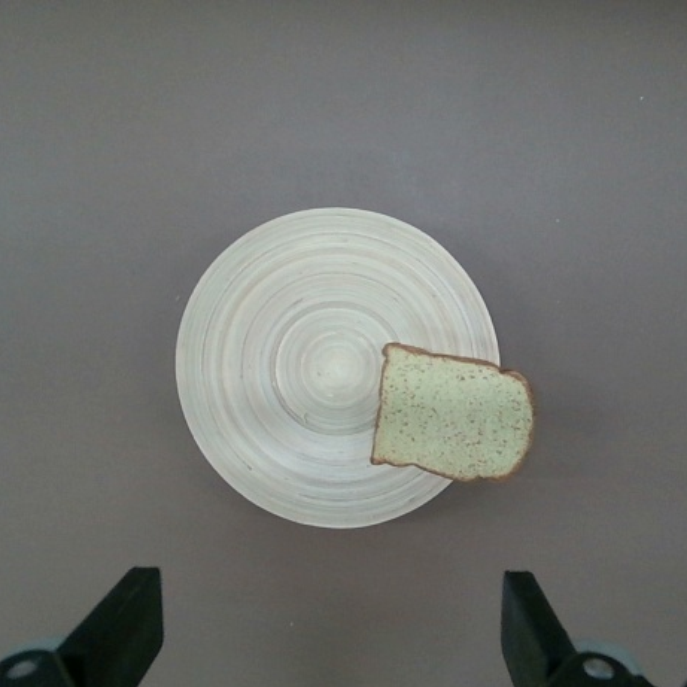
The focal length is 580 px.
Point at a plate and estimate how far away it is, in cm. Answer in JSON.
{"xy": [288, 321], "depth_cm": 55.4}
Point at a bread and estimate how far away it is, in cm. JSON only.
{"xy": [453, 416], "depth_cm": 51.8}
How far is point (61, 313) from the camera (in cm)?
57.6
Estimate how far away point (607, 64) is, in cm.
51.8
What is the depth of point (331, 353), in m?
0.560
